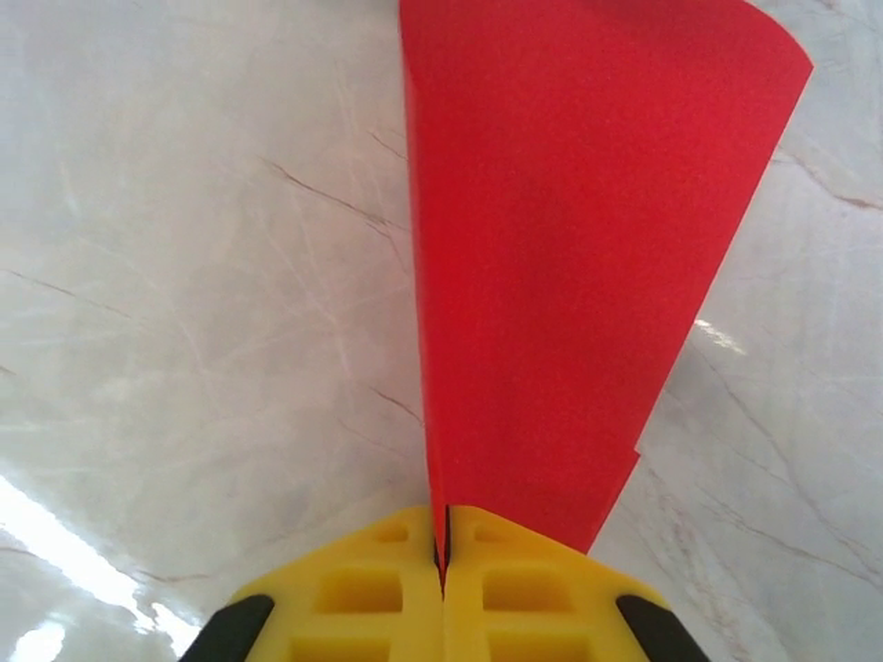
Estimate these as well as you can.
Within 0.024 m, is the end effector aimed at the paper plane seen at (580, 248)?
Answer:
No.
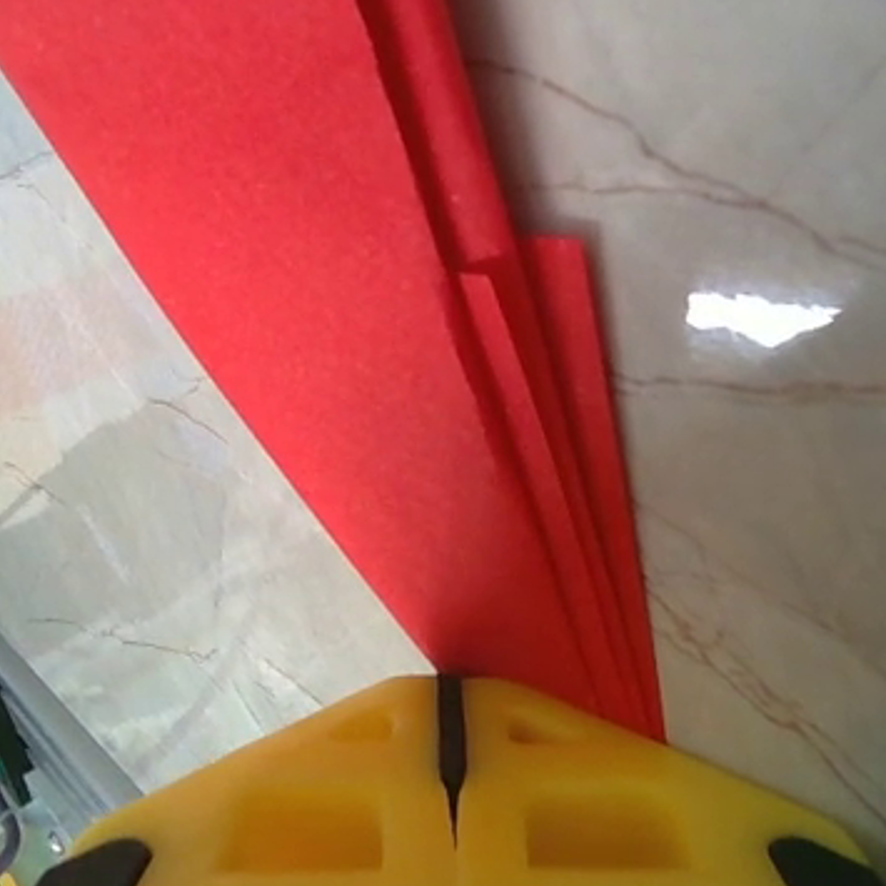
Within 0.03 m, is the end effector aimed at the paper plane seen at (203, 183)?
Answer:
No.
